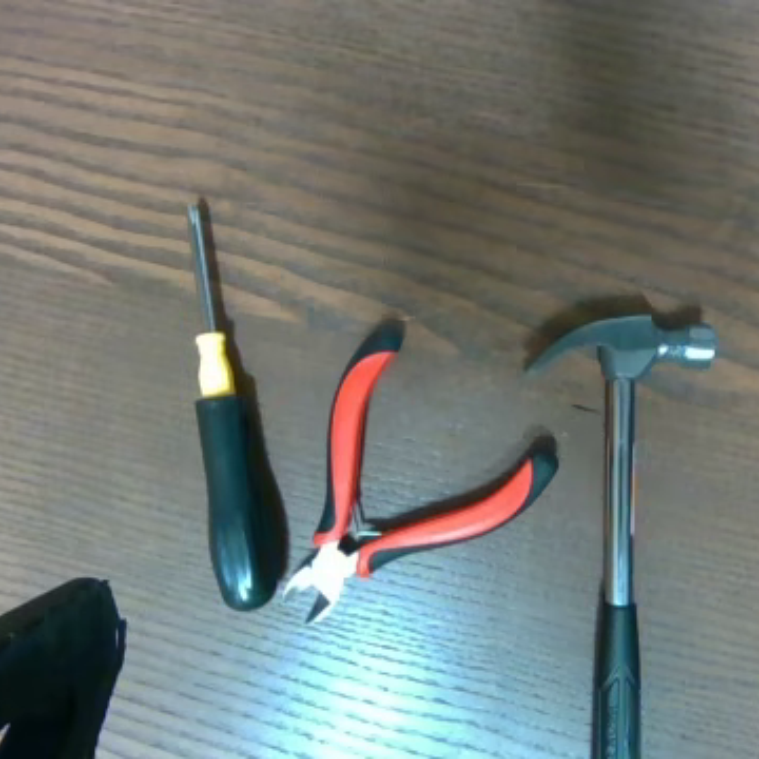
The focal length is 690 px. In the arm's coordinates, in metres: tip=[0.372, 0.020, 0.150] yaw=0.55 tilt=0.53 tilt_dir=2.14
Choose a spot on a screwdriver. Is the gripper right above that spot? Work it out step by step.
Screwdriver: at (245, 551)
Going straight down, the gripper lands at: (456, 504)
Error right in the picture ≈ -0.074 m
Error up in the picture ≈ -0.015 m
Picture right, in the arm's axes = (cos(yaw), sin(yaw)) = (cos(0.55), sin(0.55)) = (0.853, 0.523)
Picture up, in the arm's axes = (-sin(yaw), cos(yaw)) = (-0.523, 0.853)
Move = error right × picture right + error up × picture up = -0.074 × (0.853, 0.523) + (-0.015) × (-0.523, 0.853) = (-0.055, -0.051) m
Goal = tip + move = (0.372, 0.020) + (-0.055, -0.051) = (0.317, -0.031) m
Distance to move = √((-0.055)² + (-0.051)²) = 0.075 m
Lined up (within 0.02 m)? 0.075 ≥ 0.02, so no
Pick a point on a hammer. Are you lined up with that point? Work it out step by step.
Hammer: at (633, 344)
Going straight down, the gripper lands at: (456, 504)
Error right in the picture ≈ 0.062 m
Error up in the picture ≈ 0.058 m
Picture right, in the arm's axes = (cos(yaw), sin(yaw)) = (cos(0.55), sin(0.55)) = (0.853, 0.523)
Picture up, in the arm's axes = (-sin(yaw), cos(yaw)) = (-0.523, 0.853)
Move = error right × picture right + error up × picture up = 0.062 × (0.853, 0.523) + 0.058 × (-0.523, 0.853) = (0.023, 0.082) m
Goal = tip + move = (0.372, 0.020) + (0.023, 0.082) = (0.395, 0.102) m
Distance to move = √(0.023² + 0.082²) = 0.085 m
Lined up (within 0.02 m)? 0.085 ≥ 0.02, so no
